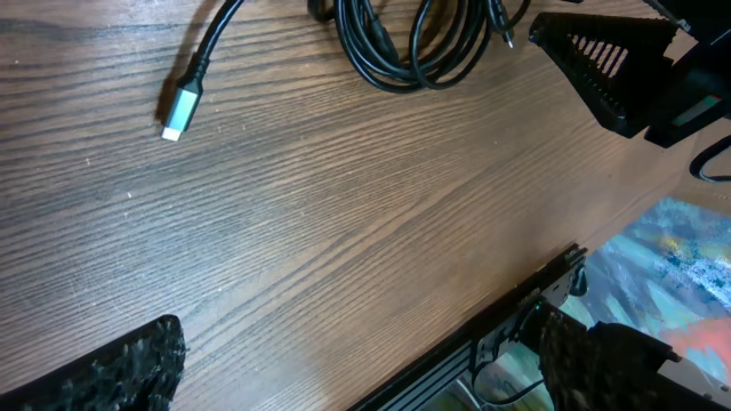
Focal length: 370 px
which is nearer, the silvery-blue plug @ (x=177, y=117) or the point at (x=371, y=193)
1) the point at (x=371, y=193)
2) the silvery-blue plug @ (x=177, y=117)
Answer: 2
Measure the silvery-blue plug @ (x=177, y=117) to the point at (x=509, y=341), straight line.
1) 44 cm
2) 76 cm
Answer: 1
Need depth of the point at (x=677, y=109) from the camera.
1) 4 cm
2) 18 cm
3) 8 cm
4) 2 cm
Answer: 2
